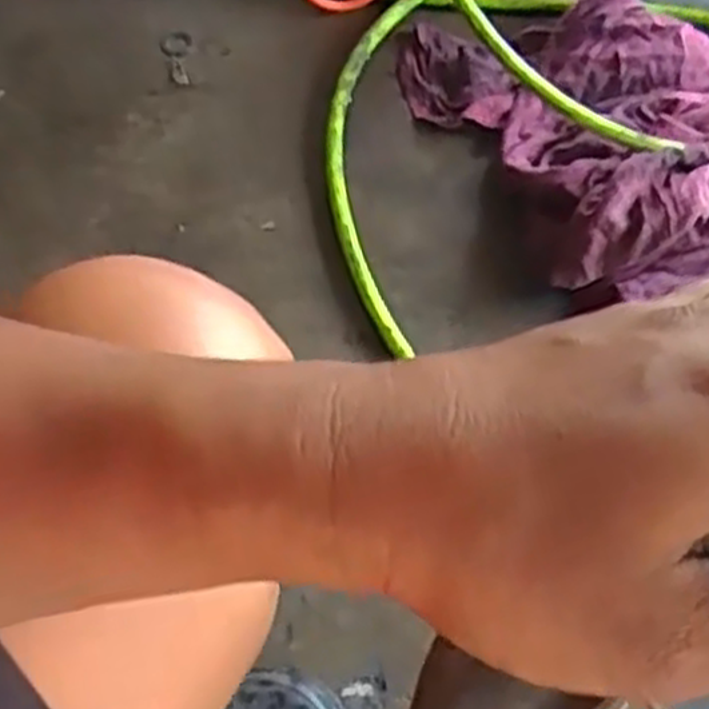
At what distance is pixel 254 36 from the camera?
3.065 feet

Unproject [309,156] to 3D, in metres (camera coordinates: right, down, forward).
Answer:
(-0.038, -0.171, 0.858)

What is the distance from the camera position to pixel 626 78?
830 mm

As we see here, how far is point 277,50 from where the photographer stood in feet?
3.031

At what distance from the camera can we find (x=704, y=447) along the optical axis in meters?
0.186

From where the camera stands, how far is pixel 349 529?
0.199 m

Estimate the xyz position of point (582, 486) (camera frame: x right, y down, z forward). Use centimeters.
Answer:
(4.3, 2.4, 18.6)

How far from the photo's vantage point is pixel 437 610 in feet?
0.643

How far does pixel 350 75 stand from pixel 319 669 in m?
0.499

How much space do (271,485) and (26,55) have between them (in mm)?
845

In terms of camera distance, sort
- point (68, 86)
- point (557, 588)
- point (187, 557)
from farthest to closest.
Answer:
point (68, 86) > point (187, 557) > point (557, 588)

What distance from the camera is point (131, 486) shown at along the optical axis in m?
0.216

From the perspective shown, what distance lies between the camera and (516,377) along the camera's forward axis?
0.675 feet

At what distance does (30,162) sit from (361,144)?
307 mm

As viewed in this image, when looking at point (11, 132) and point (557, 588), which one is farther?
point (11, 132)

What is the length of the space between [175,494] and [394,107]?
2.379 feet

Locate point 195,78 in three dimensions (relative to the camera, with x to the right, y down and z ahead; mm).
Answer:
(-146, -257, 927)

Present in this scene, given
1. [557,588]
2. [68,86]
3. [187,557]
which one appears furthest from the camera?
[68,86]

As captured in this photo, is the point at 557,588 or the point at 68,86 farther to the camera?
the point at 68,86

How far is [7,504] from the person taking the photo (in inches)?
9.07

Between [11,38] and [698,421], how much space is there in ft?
3.073

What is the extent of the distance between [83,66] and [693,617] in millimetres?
860

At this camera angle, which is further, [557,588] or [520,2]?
[520,2]
